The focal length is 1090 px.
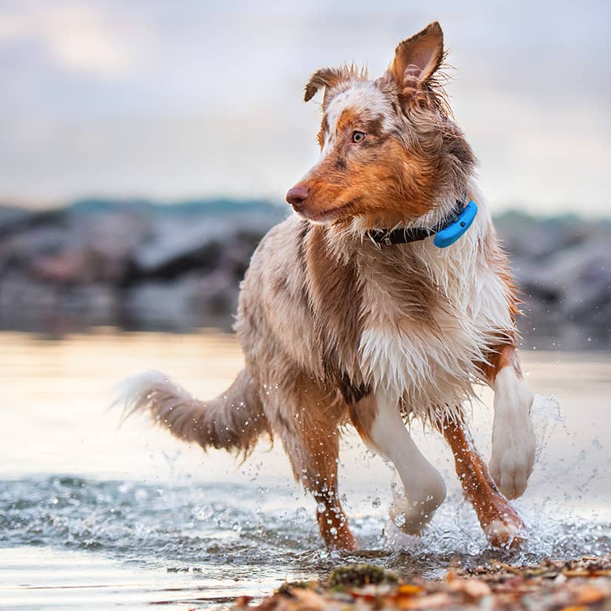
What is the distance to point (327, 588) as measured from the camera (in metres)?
3.80

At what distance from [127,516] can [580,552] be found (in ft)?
8.66

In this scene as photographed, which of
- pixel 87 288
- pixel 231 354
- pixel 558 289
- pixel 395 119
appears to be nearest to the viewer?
pixel 395 119

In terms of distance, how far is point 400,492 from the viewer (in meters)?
6.15

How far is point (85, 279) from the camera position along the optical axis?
33.1m

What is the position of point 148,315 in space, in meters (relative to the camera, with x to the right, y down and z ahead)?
(-3.47, 0.23, 24.29)

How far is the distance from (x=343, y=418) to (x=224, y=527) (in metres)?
0.98

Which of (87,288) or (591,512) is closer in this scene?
(591,512)

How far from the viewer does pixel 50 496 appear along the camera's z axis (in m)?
6.87

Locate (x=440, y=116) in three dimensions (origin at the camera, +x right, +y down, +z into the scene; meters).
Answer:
(0.66, -0.92, 5.33)

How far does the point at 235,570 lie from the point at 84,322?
16.9 metres

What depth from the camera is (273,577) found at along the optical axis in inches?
204

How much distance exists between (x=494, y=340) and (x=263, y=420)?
178 centimetres

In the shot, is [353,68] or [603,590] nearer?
[603,590]

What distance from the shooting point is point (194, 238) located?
3165 centimetres

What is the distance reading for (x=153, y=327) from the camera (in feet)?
64.0

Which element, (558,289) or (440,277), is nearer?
(440,277)

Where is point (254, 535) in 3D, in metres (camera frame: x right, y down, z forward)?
(-0.29, 1.30, 6.20)

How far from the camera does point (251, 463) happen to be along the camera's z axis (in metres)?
7.46

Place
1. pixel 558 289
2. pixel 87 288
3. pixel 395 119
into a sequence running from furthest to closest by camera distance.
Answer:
pixel 87 288 > pixel 558 289 > pixel 395 119

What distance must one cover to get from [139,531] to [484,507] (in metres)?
1.94

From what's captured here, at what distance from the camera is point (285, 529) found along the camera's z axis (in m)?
6.37

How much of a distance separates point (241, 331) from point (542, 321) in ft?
59.6
